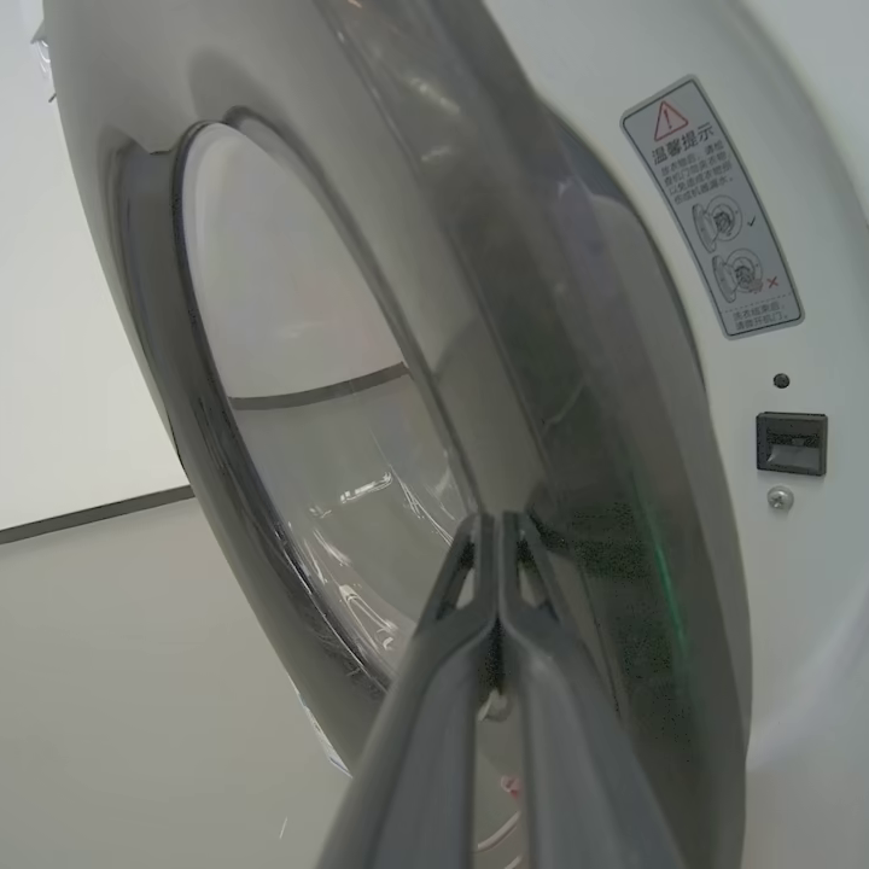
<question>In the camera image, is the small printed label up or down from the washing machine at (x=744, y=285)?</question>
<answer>up</answer>
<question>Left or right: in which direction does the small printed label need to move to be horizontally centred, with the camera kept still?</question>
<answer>left</answer>
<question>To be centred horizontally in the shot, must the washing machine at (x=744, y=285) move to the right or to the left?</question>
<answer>left</answer>
